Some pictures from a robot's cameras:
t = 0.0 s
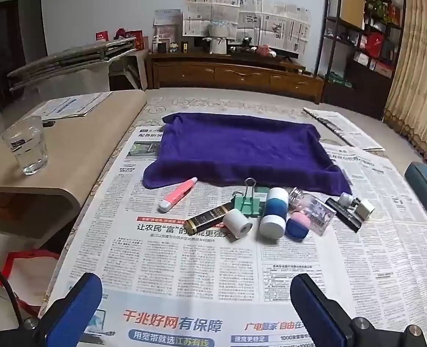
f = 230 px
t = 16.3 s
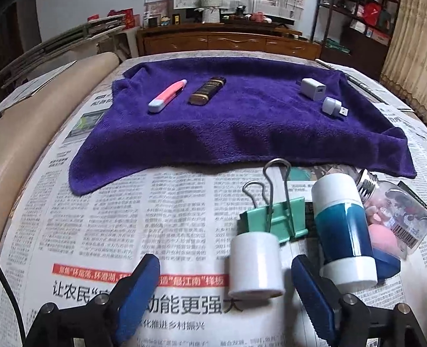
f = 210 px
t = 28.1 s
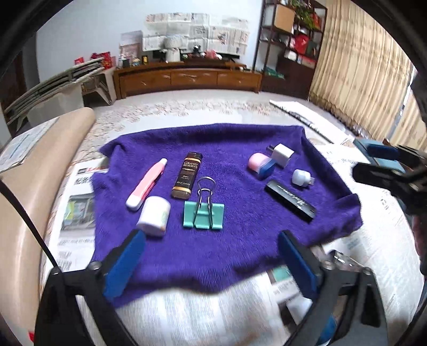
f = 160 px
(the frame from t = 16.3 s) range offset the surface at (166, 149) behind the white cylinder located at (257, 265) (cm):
7.2
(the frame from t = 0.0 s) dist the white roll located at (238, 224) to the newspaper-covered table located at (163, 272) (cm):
11.4
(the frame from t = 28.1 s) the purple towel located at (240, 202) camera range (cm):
20.3
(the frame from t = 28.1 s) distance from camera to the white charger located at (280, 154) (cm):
24.2
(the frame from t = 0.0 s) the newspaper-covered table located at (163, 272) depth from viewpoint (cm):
25.0
